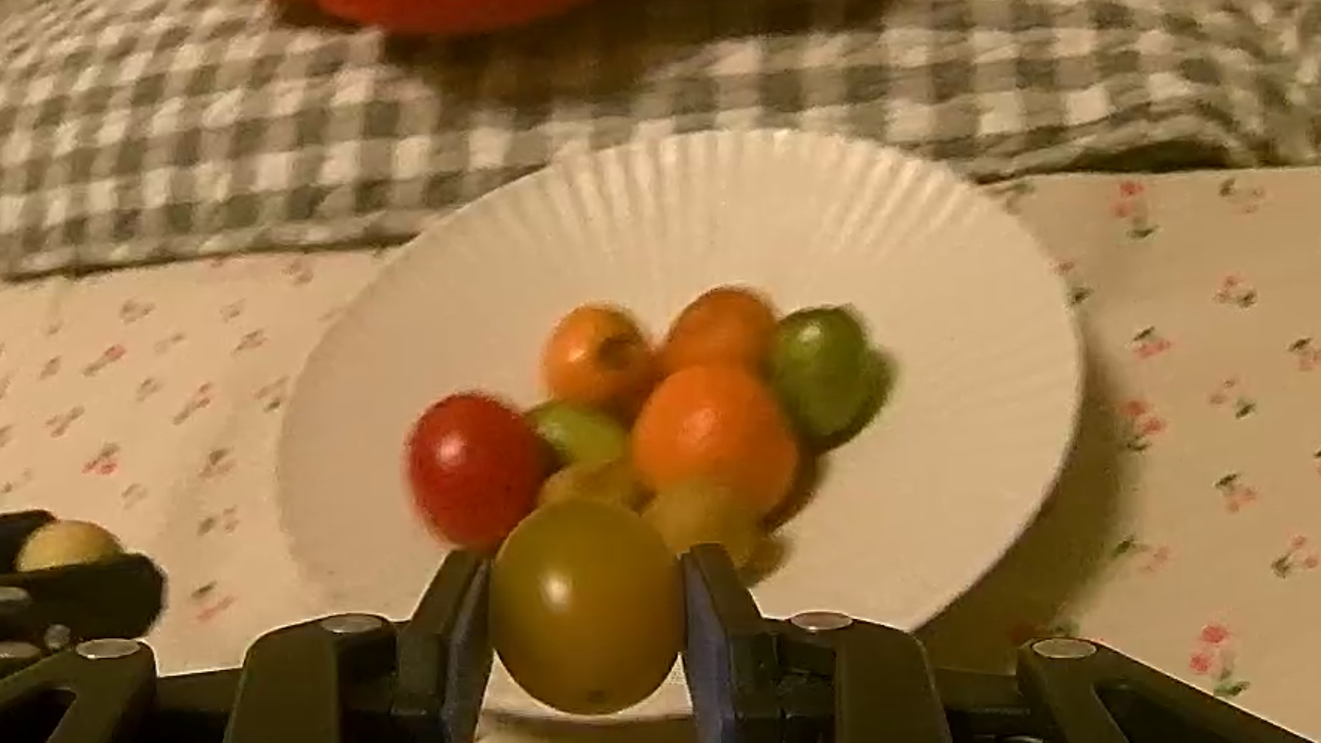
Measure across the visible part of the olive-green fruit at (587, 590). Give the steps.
Actual span ≈ 2.8 cm
Edge pixels: (587, 495), (587, 716)
Apparent span = 716 - 495 = 221 px
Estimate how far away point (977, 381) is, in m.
0.271
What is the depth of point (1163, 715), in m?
0.076
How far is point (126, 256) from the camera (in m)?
0.457
